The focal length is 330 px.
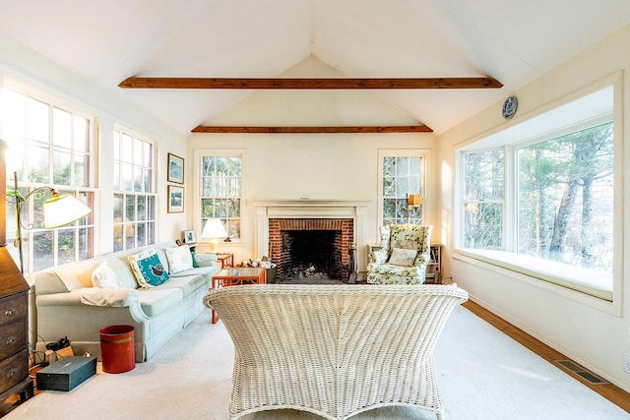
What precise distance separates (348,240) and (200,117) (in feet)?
10.4

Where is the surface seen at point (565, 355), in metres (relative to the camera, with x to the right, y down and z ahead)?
(2.14, 1.25, 2.83)

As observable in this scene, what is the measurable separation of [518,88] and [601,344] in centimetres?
255

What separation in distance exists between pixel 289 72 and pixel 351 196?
7.67 feet

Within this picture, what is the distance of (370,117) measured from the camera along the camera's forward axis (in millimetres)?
5629

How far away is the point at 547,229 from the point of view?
3869 millimetres

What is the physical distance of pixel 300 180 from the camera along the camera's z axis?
5.70 meters

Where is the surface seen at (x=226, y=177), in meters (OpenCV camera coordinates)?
(-1.54, -0.57, 5.76)

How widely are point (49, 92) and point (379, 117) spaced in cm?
442

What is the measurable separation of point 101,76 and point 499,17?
3764 mm

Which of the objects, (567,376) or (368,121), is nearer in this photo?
(567,376)

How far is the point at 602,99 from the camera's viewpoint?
2764 millimetres

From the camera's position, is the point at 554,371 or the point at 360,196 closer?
the point at 554,371

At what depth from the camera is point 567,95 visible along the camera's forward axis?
2865 millimetres

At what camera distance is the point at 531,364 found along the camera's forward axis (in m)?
2.66

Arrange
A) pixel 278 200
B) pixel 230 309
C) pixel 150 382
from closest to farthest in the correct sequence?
pixel 230 309, pixel 150 382, pixel 278 200

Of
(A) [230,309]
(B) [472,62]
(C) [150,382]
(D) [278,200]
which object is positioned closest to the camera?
(A) [230,309]

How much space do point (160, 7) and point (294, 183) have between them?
10.6 ft

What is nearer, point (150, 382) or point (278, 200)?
point (150, 382)

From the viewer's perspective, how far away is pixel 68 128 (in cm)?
309

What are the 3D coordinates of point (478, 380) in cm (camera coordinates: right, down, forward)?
(119, 124, 240)

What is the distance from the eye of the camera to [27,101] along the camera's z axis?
104 inches

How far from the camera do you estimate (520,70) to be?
329 cm
